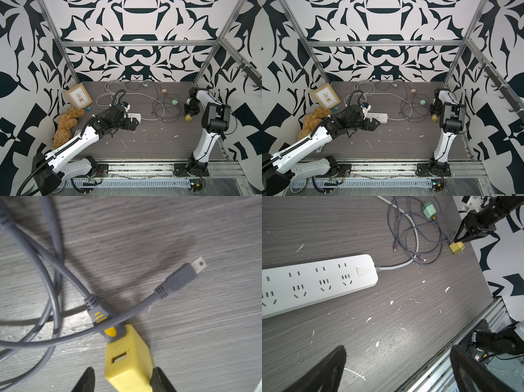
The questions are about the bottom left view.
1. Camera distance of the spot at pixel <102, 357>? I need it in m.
Roughly 0.132 m.
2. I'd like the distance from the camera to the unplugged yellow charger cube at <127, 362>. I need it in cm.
I'd estimate 8.5 cm.
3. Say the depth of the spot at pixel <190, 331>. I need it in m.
Depth: 0.127 m.
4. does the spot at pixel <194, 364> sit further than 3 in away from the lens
Yes.
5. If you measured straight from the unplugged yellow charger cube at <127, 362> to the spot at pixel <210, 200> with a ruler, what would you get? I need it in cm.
10.0 cm
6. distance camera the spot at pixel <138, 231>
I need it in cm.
Roughly 8.2 cm from the viewpoint.
